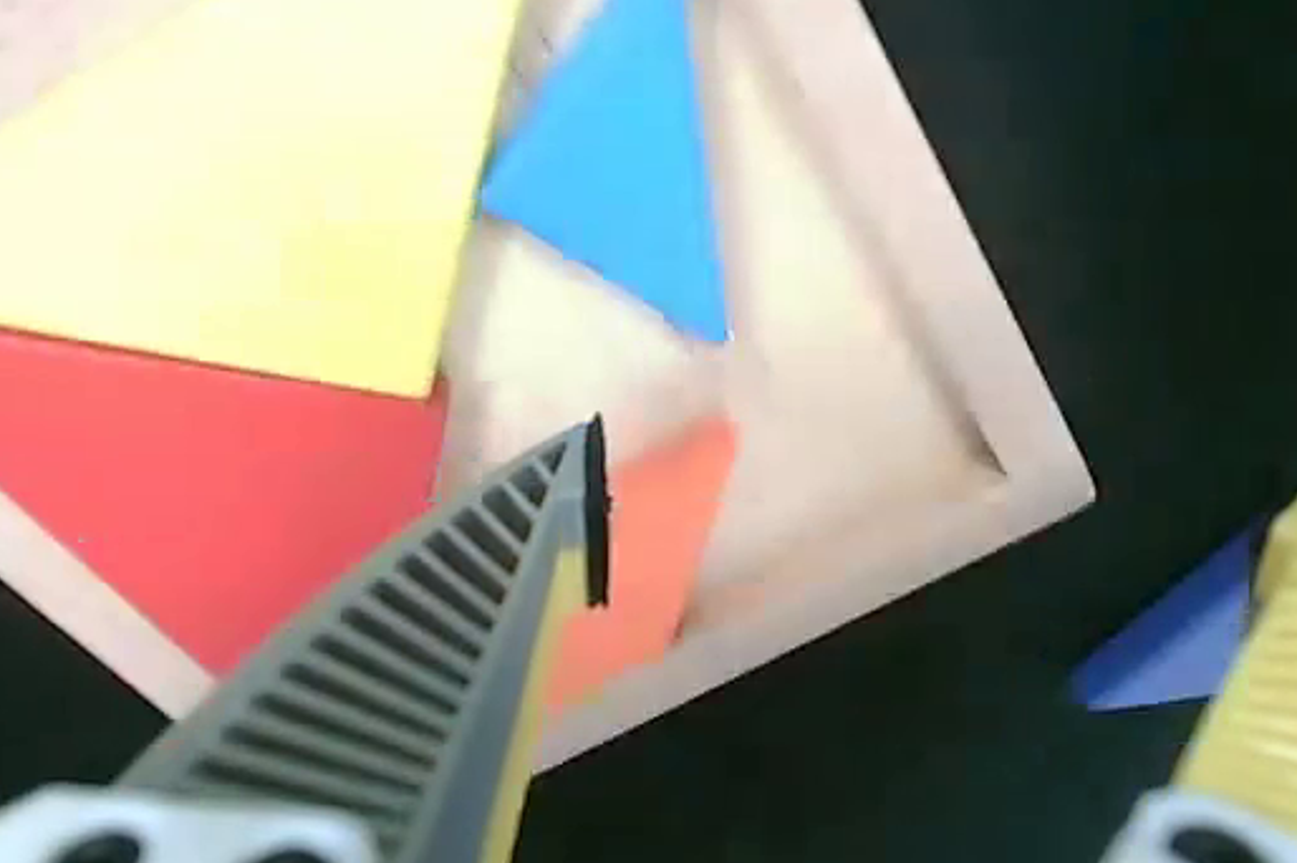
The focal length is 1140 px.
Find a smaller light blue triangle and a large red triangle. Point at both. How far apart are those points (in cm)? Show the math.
Smaller light blue triangle: at (622, 175), depth ~ 12.7 cm
Large red triangle: at (155, 452), depth ~ 13.7 cm
Offset across the image ~ 6.4 cm
Depth offset = 13.7 - 12.7 = 1.0 cm
Distance = sqrt(offset across the image**2 + depth offset**2) = sqrt(6.4**2 + 1.0**2) = 6.5 cm
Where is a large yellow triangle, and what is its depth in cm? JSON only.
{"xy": [258, 175], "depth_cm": 12.3}
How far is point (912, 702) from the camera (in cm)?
17.0
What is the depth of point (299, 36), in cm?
11.8
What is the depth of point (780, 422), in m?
0.147
